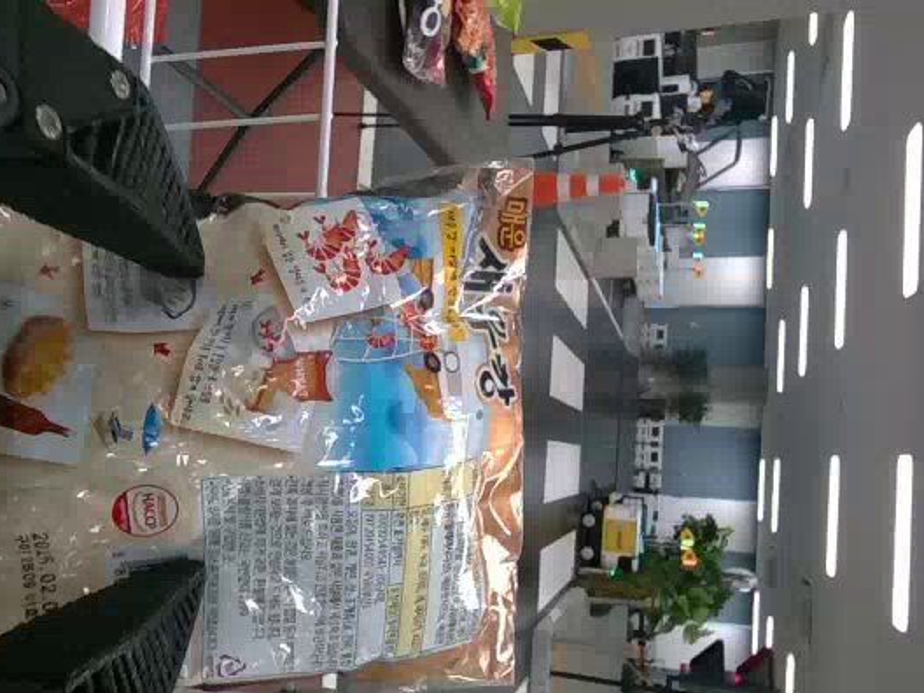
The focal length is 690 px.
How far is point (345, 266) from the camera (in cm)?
18.1
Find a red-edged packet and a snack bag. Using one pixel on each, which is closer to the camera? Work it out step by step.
Red-edged packet: pixel (473, 35), depth ≈ 105.0 cm
Snack bag: pixel (293, 419), depth ≈ 17.7 cm
Comparison: 17.7 < 105.0
Closer: snack bag
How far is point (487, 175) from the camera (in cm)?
20.8
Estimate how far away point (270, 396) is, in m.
0.175
